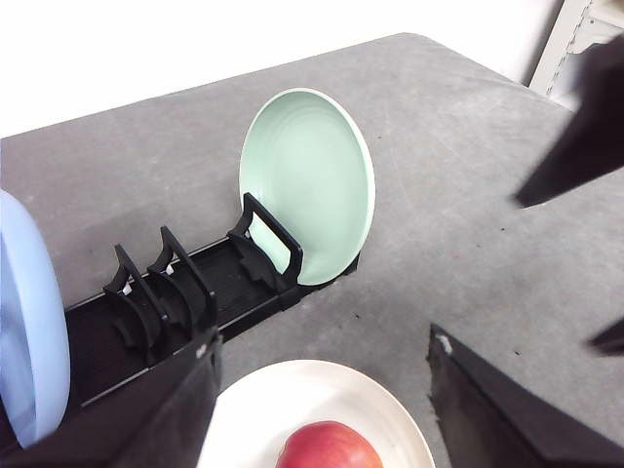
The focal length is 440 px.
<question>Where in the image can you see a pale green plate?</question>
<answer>(312,186)</answer>
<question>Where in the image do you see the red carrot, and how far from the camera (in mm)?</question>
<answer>There isn't a red carrot in this view.</answer>
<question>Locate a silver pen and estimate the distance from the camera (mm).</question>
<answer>No silver pen in view, so I can't say.</answer>
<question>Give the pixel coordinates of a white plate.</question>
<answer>(263,400)</answer>
